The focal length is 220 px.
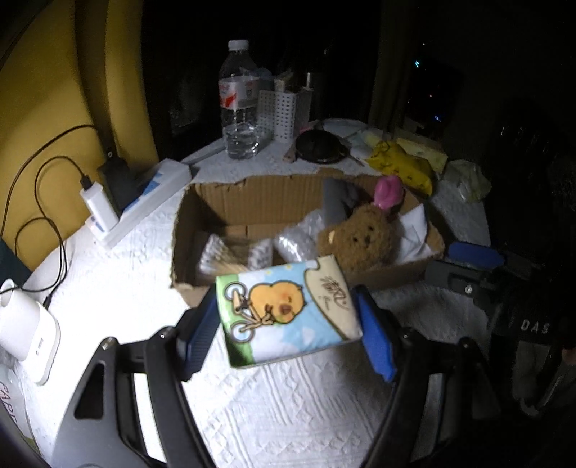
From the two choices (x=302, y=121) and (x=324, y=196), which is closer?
(x=324, y=196)

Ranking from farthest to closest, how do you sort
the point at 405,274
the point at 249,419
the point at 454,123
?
the point at 454,123, the point at 405,274, the point at 249,419

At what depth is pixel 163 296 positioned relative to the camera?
204 mm

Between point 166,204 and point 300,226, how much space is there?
0.21 metres

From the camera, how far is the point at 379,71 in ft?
1.91

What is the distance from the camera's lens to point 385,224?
192 mm

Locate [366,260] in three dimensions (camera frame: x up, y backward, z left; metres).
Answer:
(-0.024, -0.182, -0.070)

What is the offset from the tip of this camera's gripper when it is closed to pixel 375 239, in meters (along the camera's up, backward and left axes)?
(0.029, -0.054, -0.079)

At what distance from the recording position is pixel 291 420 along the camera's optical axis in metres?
0.14

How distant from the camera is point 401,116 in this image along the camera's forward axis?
0.81m

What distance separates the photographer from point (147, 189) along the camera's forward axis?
0.28 m

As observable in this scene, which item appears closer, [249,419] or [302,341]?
[302,341]

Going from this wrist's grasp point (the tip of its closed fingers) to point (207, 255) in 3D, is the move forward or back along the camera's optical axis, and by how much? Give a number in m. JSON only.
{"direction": "forward", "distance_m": 0.066}

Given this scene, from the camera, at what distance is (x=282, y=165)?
390mm

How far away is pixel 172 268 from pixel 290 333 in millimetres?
116

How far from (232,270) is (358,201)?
0.512 feet

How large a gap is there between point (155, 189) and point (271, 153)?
0.758ft

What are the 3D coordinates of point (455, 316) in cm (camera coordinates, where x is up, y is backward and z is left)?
(-10.7, -20.5, -21.7)

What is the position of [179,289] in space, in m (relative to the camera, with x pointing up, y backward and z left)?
(-0.042, -0.147, 0.079)

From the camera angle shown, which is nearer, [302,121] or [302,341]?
[302,341]

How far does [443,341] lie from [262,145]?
1.528 ft

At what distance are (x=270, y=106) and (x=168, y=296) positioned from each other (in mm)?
401

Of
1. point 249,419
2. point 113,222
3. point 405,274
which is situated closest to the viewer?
point 249,419

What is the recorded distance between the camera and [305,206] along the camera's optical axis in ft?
0.90

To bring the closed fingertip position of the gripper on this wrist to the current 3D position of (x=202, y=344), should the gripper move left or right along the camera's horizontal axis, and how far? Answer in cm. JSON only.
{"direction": "left", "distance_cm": 3.6}

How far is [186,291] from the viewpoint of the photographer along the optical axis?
0.491 ft

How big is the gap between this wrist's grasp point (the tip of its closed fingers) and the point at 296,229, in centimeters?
11.0
